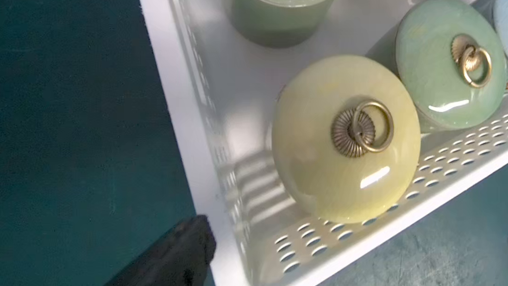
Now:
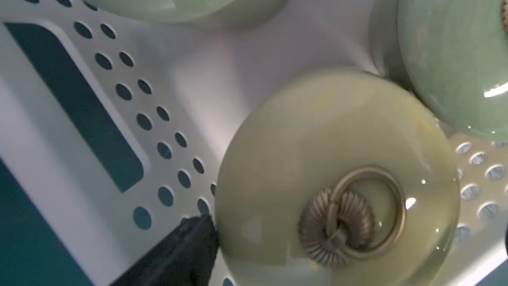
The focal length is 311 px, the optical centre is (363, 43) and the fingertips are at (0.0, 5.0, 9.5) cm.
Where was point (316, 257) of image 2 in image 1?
[341, 147]
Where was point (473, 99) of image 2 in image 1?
[433, 88]
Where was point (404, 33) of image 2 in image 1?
[399, 46]
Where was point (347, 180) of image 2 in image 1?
[363, 106]
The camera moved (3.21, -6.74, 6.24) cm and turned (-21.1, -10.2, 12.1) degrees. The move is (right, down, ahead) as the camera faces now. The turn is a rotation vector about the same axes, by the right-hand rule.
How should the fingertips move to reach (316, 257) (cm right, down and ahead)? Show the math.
In image 1: (341, 147)
Lens distortion: small
With the camera's turn undone = (341, 147) rotated by (21.1, 10.2, -12.1) degrees = (406, 26)
Shift in y = 26 − 257 = -231 px
Pixels from centre = 26 − 43 = -17 px
Depth = (focal length × move down − pixels from centre × move ahead) / shift = (311 × (-6.74) − (-17) × 6.24) / (-231) = (-2096.14 − (-106.08)) / (-231) = -1990.06 / (-231) = 8.6 cm
Right of the camera ≈ -1.3 cm
Down from the camera ≈ 5.5 cm
Offset = (right, down, depth) − fingertips = (-1.3, 5.5, 8.6) − (0.0, 5.0, 9.5) = (-1.3, 0.5, -0.9) cm
Between the fingers? yes
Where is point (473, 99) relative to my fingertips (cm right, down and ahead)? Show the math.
In image 1: (433, 88)
Lens distortion: small
With the camera's turn undone = (433, 88) rotated by (21.1, 10.2, -12.1) degrees = (493, -52)
Shift in y = -52 − 99 = -151 px
Pixels from centre = -52 − 43 = -95 px
Depth = (focal length × move down − pixels from centre × move ahead) / shift = (311 × (-6.74) − (-95) × 6.24) / (-151) = (-2096.14 − (-592.8)) / (-151) = -1503.34 / (-151) = 10.0 cm
Right of the camera = (x − centre x) × depth / focal length = (473 − 363) × 10.0 / 311 = 3.5 cm
Down from the camera = (y − centre y) × depth / focal length = (99 − 43) × 10.0 / 311 = 1.8 cm
Offset = (right, down, depth) − fingertips = (3.5, 1.8, 10.0) − (0.0, 5.0, 9.5) = (3.5, -3.2, 0.5) cm
Between the fingers? no
